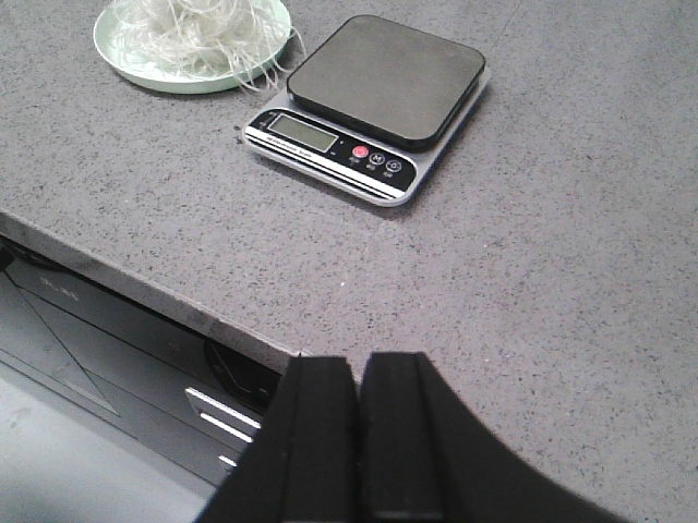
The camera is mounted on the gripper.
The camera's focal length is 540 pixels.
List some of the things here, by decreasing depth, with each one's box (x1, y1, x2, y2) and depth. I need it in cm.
- light green plate: [93, 1, 291, 94]; 48.0 cm
- white noodle pile: [112, 0, 294, 88]; 46.9 cm
- digital kitchen scale: [243, 15, 490, 206]; 42.3 cm

